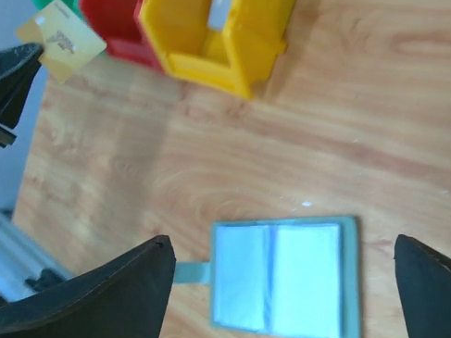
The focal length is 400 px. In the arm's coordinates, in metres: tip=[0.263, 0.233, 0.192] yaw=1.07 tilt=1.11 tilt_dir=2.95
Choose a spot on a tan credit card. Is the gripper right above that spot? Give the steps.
Tan credit card: pixel (67, 40)
Where the gripper would land: (411, 251)
Gap right in the image ≈ -0.263 m
Gap up in the image ≈ 0.193 m
Image right, in the arm's axes = (cos(yaw), sin(yaw)) = (cos(1.07), sin(1.07)) = (0.480, 0.877)
Image up, in the arm's axes = (-sin(yaw), cos(yaw)) = (-0.877, 0.480)
Move = gap right * image right + gap up * image up = -0.263 * (0.480, 0.877) + 0.193 * (-0.877, 0.480) = (-0.296, -0.138) m
Target = tip + move = (0.263, 0.233) + (-0.296, -0.138) = (-0.033, 0.095) m
Length of the move = sqrt((-0.296)^2 + (-0.138)^2) = 0.327 m
Lined up (within 0.02 m)? 0.327 >= 0.02, so no
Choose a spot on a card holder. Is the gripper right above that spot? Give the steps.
Card holder: pixel (284, 281)
Where the gripper would land: (411, 251)
Gap right in the image ≈ -0.107 m
Gap up in the image ≈ -0.024 m
Image right, in the arm's axes = (cos(yaw), sin(yaw)) = (cos(1.07), sin(1.07)) = (0.480, 0.877)
Image up, in the arm's axes = (-sin(yaw), cos(yaw)) = (-0.877, 0.480)
Move = gap right * image right + gap up * image up = -0.107 * (0.480, 0.877) + (-0.024) * (-0.877, 0.480) = (-0.030, -0.105) m
Target = tip + move = (0.263, 0.233) + (-0.030, -0.105) = (0.233, 0.128) m
Length of the move = sqrt((-0.030)^2 + (-0.105)^2) = 0.109 m
Lined up (within 0.02 m)? 0.109 >= 0.02, so no
